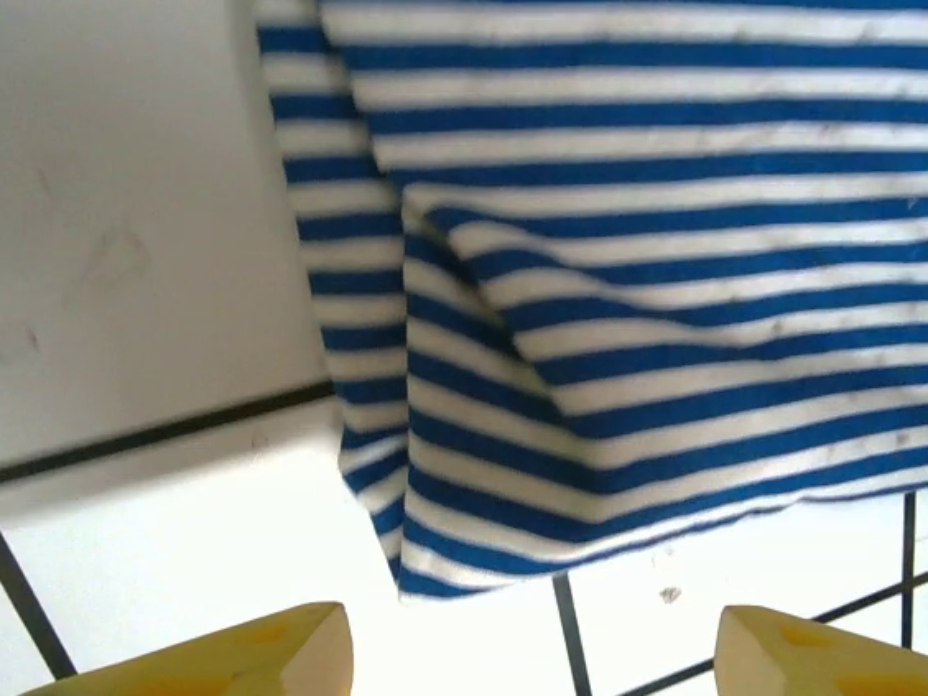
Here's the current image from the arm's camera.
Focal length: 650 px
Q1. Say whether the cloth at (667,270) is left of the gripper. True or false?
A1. False

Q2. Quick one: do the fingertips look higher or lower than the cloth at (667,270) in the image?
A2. Lower

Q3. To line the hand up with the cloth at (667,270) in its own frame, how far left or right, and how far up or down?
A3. 1.0 in right, then 1.5 in up

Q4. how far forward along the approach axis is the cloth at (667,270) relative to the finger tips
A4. 2.1 in

